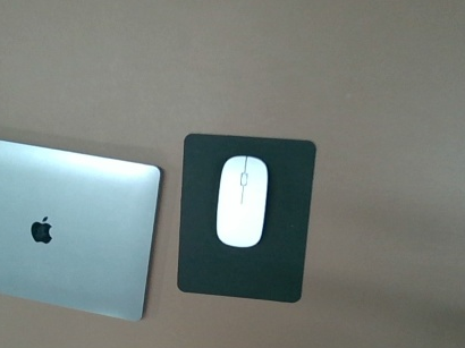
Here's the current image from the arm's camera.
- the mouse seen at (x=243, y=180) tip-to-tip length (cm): 11.3
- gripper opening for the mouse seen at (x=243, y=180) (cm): 5.8
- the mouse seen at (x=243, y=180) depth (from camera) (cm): 53.3
